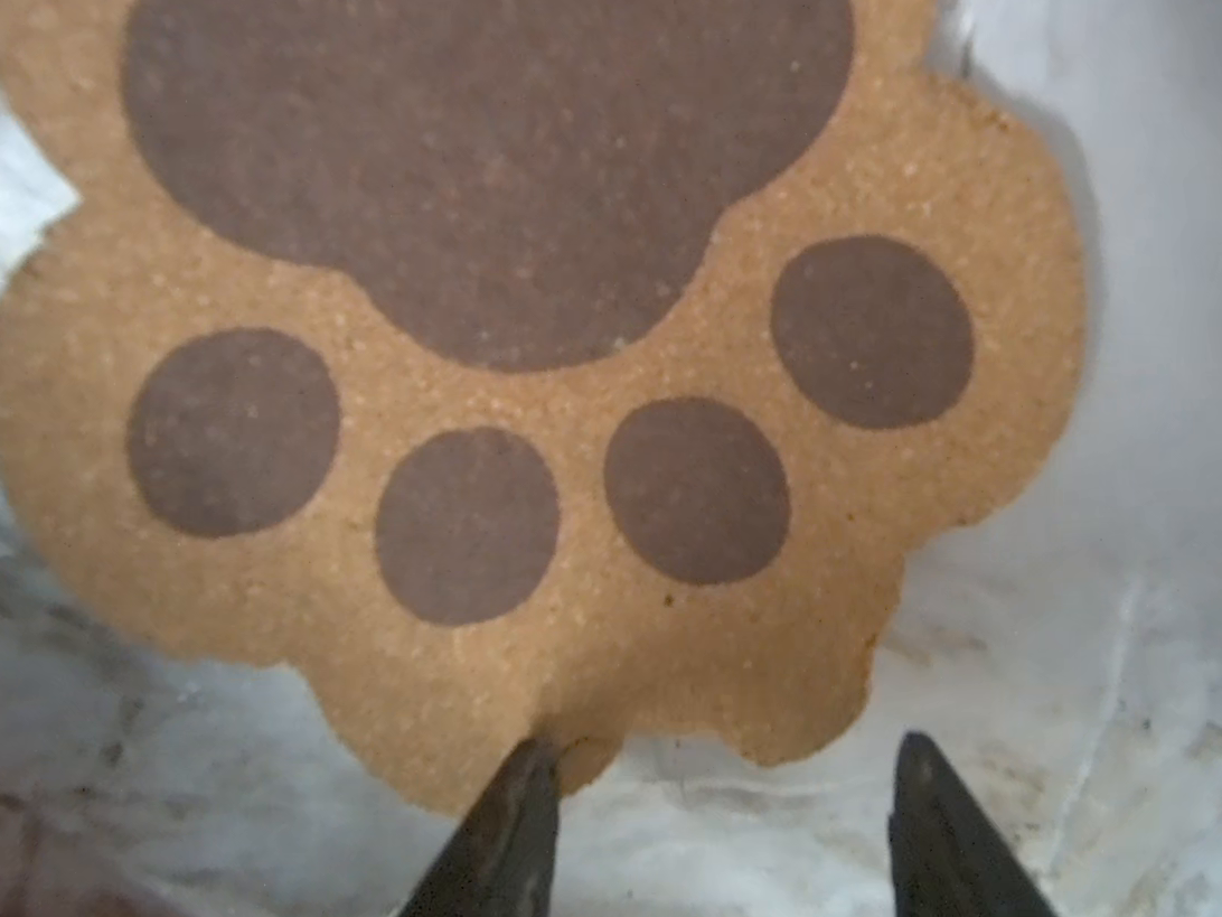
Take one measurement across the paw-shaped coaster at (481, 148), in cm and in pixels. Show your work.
Real size ≈ 10.5 cm
Edge pixels: (31, 260), (1061, 182)
Apparent size = √((1061 - 31)² + (260 - 182)²) = 1033 px
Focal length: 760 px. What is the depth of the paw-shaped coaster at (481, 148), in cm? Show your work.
Distance from the camera = focal length × real size / apparent size = 760 × 10.5 / 1033 = 7.7 cm
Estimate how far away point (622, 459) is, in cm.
8.4
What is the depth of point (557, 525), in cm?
8.5
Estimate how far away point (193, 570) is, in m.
0.084
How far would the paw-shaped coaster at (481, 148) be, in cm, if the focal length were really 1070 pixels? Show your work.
Distance from the camera = focal length × real size / apparent size = 1070 × 10.5 / 1033 = 10.9 cm
